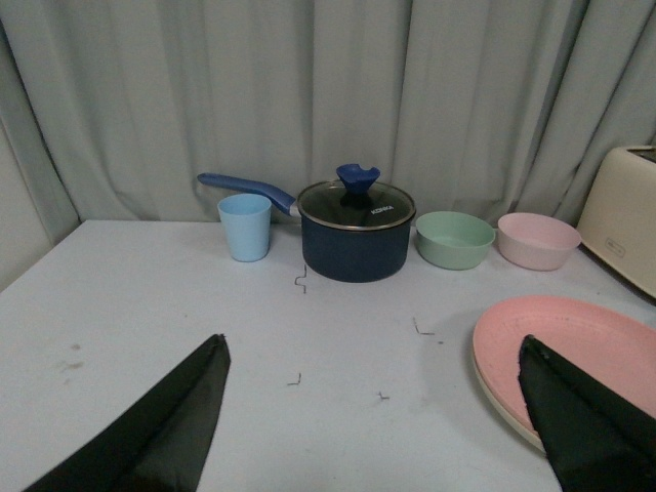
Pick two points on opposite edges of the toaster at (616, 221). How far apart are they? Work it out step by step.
Physical size ≈ 18.5 cm
Endpoints: (616, 148), (616, 271)
Size in pixels = 271 − 148 = 123 px
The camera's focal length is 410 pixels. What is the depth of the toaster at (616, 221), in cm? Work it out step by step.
Distance from the camera = focal length × physical size ÷ size in pixels = 410 × 18.5 ÷ 123 = 61.7 cm
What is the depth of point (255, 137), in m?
0.617
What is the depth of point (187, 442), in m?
0.085
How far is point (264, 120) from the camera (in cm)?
60.4
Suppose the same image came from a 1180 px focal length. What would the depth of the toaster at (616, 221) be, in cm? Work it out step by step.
Distance from the camera = focal length × physical size ÷ size in pixels = 1180 × 18.5 ÷ 123 = 177.5 cm
